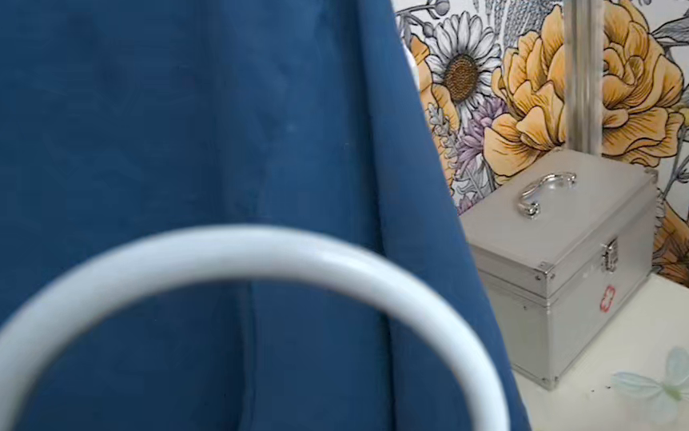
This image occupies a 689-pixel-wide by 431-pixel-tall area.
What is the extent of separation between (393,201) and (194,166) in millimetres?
72

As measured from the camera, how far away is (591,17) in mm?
705

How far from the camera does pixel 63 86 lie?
0.199 meters

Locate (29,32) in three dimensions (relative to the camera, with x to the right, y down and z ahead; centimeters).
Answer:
(-9.2, -5.1, 19.2)

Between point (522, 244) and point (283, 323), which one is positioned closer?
point (283, 323)

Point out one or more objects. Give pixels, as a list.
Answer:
- white hanger (206, 262)

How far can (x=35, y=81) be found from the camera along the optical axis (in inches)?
7.89

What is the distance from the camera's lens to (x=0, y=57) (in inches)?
7.83

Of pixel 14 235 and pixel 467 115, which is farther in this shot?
pixel 467 115

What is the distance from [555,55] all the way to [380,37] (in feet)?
2.192

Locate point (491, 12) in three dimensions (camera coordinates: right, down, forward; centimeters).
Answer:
(18.6, -23.5, 65.5)

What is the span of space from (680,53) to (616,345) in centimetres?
35.8

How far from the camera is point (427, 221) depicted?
17.3 centimetres

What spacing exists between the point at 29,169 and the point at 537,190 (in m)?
0.562

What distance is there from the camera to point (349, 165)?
171 mm

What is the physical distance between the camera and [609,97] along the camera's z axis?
2.419 ft

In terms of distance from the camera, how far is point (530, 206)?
626mm

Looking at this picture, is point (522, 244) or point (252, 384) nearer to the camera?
point (252, 384)
